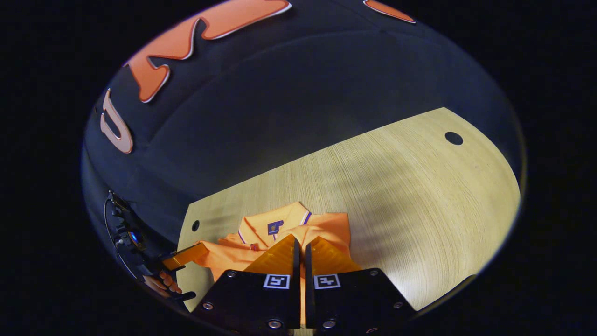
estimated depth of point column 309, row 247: 4.5 in
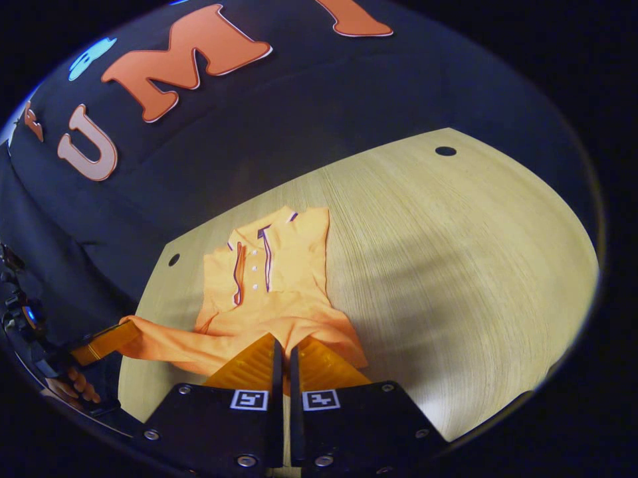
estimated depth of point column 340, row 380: 3.3 in
